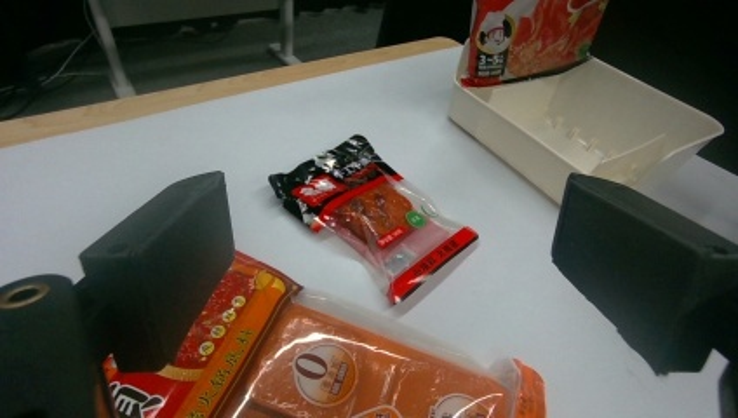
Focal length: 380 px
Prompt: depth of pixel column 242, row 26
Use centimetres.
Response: 215.7 centimetres.

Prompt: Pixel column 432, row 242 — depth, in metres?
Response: 0.306 metres.

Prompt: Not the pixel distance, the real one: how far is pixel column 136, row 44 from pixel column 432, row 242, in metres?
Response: 2.108 metres.

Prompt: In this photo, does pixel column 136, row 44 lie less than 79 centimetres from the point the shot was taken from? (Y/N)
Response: N.

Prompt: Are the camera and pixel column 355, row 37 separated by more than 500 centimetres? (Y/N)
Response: N.

